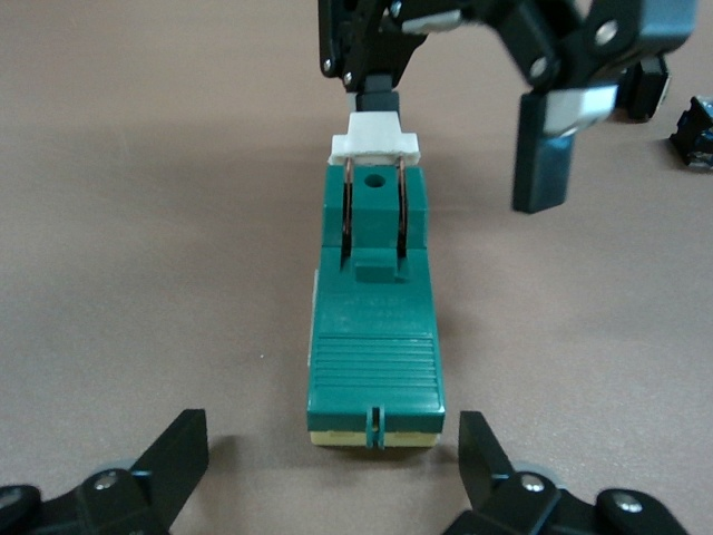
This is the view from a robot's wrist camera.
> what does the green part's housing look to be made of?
It looks like molded plastic.
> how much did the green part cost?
Can't tell its price from the photo.
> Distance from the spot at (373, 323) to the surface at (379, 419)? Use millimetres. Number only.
32
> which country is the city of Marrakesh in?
Morocco
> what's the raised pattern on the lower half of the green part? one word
Ridges
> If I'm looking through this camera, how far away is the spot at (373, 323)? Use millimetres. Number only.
149
